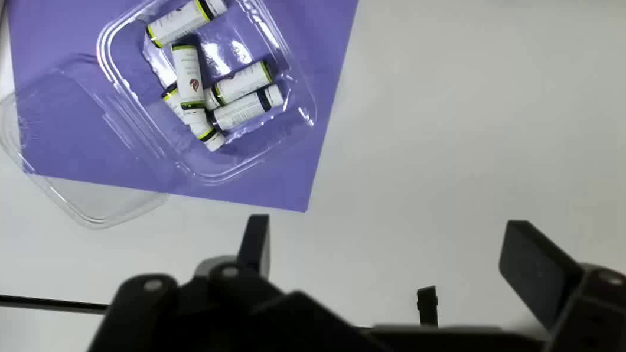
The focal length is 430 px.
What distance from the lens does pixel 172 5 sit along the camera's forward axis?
42.2cm

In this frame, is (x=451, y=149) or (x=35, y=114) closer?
(x=35, y=114)

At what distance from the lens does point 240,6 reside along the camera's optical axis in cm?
43.1

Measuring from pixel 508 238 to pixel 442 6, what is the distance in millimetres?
364

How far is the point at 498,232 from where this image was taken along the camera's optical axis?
59.2 cm

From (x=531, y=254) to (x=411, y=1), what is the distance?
37.2 centimetres

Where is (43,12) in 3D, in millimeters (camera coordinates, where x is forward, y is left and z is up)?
(413, 256, 156)

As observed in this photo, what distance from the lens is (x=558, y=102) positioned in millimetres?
518

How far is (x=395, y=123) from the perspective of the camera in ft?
1.659

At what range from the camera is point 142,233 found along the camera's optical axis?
0.529 m

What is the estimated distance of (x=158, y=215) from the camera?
1.709 feet

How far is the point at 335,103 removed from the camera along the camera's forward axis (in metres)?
0.487

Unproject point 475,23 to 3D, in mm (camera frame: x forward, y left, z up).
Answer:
(467, -173, 162)

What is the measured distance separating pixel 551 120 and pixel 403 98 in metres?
0.188

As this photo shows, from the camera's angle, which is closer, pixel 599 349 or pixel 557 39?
pixel 599 349

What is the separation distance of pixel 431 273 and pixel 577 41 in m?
0.337

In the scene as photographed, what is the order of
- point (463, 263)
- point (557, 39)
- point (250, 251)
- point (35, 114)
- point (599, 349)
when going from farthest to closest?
1. point (463, 263)
2. point (557, 39)
3. point (35, 114)
4. point (250, 251)
5. point (599, 349)

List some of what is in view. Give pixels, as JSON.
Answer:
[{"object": "clear container", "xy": [254, 146]}]
